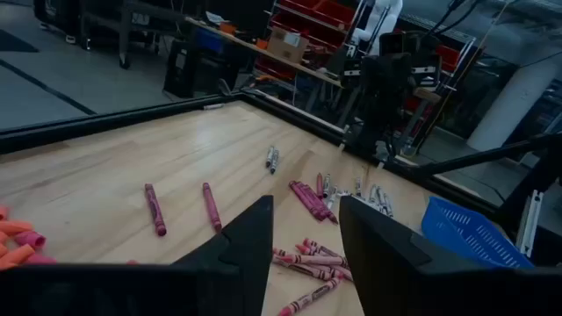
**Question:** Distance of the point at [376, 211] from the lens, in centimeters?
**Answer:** 8.9 cm.

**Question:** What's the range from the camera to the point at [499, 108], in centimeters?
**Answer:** 417.4 cm.

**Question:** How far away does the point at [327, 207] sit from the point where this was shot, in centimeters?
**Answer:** 44.9 cm.

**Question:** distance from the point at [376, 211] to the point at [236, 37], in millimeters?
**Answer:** 3167 mm.

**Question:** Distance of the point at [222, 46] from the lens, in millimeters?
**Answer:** 3183 mm.

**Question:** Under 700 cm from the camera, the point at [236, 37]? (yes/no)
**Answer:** Yes.

